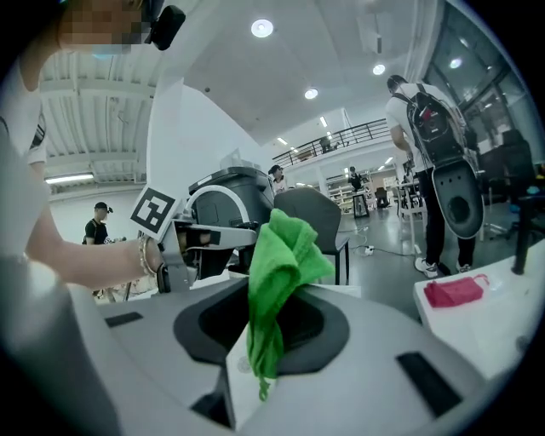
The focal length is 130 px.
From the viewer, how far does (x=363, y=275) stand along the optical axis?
97.2cm

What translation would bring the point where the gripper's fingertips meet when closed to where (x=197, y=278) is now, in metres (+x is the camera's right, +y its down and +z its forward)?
(-0.110, 0.053, 0.089)

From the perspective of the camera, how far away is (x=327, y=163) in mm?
4779

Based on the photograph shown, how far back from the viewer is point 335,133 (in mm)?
4491

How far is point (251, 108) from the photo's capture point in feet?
14.380

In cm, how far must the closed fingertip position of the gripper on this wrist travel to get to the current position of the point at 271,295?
3.2

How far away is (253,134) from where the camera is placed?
5.825 metres

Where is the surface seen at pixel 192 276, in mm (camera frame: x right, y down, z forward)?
(-108, 88, 166)

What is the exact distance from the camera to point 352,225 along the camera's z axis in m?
2.817

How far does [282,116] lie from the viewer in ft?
15.854

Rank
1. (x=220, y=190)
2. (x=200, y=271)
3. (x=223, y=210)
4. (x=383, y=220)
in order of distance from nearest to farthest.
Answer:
(x=200, y=271), (x=220, y=190), (x=223, y=210), (x=383, y=220)

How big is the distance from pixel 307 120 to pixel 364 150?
112.23 inches

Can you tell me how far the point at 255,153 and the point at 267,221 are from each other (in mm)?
2846

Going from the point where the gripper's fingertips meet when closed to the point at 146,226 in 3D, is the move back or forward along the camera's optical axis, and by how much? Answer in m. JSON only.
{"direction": "forward", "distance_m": 0.023}

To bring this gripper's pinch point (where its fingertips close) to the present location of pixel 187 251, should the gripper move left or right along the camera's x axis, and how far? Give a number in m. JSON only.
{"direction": "left", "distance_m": 0.106}

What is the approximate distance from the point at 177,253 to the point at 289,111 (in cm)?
647.8

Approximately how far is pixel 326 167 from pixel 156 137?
5692mm

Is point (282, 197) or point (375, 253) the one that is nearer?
point (282, 197)

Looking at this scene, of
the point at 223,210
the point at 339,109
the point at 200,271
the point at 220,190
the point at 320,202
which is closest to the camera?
the point at 200,271

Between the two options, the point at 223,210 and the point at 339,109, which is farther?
the point at 339,109

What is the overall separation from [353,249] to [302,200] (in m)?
1.438

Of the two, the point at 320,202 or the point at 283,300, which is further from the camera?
the point at 320,202

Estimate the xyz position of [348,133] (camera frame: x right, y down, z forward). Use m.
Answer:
(3.396, -3.434, 4.188)

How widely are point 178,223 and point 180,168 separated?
945 millimetres

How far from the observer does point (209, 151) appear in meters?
2.030

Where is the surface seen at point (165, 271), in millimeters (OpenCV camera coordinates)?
(-140, 76, 145)

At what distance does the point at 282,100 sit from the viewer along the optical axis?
409.9cm
